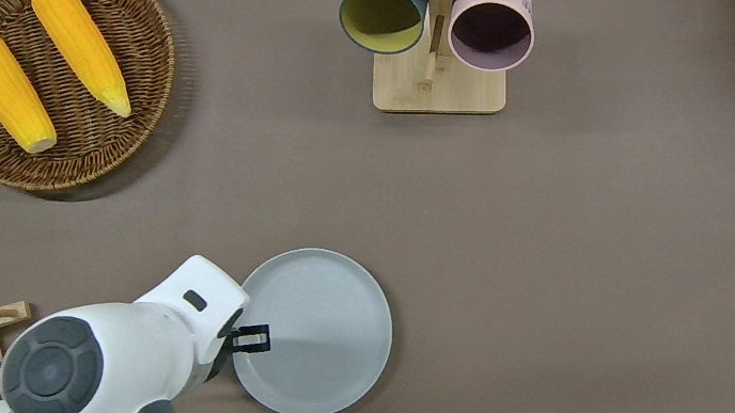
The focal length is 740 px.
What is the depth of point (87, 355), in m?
0.492
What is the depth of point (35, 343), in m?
0.494
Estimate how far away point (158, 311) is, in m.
0.608
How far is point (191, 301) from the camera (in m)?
0.638
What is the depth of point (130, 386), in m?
0.521
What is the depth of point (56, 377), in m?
0.487
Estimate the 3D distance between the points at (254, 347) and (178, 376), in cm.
15.6
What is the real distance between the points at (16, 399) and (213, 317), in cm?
17.3
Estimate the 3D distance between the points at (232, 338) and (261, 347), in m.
0.035
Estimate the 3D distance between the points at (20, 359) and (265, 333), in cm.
28.1
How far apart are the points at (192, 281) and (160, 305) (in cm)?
3.6
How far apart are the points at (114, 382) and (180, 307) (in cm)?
13.3
